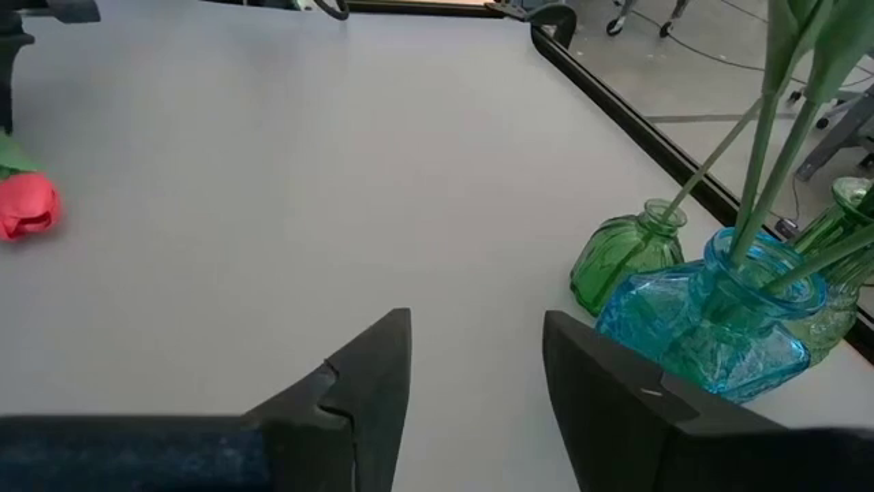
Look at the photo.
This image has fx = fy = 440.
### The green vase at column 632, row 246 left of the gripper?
No.

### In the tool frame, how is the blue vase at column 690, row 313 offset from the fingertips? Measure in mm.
99 right; 38 down; 73 forward

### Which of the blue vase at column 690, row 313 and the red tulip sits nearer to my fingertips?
blue vase

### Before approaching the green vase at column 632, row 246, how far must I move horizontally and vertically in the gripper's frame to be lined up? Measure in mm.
114 right; 43 down

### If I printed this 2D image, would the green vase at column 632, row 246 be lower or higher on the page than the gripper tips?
Higher.

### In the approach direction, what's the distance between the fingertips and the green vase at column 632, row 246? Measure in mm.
168

